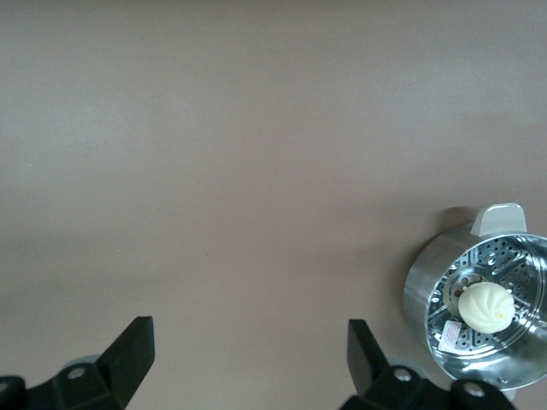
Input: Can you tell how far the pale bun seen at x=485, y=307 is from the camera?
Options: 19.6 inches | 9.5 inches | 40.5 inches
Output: 19.6 inches
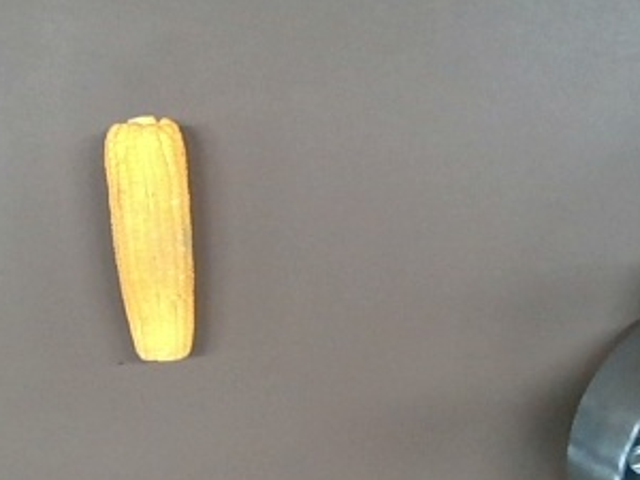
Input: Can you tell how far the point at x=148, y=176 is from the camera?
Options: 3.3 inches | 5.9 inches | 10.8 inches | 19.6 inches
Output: 19.6 inches
